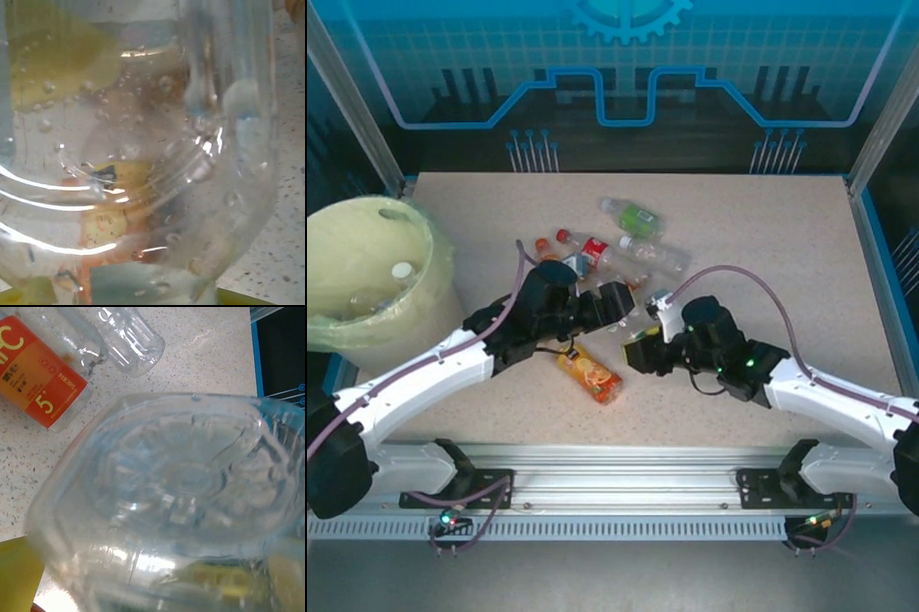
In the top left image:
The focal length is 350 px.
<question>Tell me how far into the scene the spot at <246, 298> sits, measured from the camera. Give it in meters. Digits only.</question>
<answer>0.080</answer>
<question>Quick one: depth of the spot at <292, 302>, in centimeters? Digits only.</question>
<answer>20.5</answer>
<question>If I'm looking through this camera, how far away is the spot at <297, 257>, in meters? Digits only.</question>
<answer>0.217</answer>
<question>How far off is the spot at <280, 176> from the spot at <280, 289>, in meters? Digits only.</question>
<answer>0.076</answer>
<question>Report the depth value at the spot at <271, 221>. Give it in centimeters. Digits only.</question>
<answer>23.3</answer>
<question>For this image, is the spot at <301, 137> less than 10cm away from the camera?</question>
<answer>no</answer>
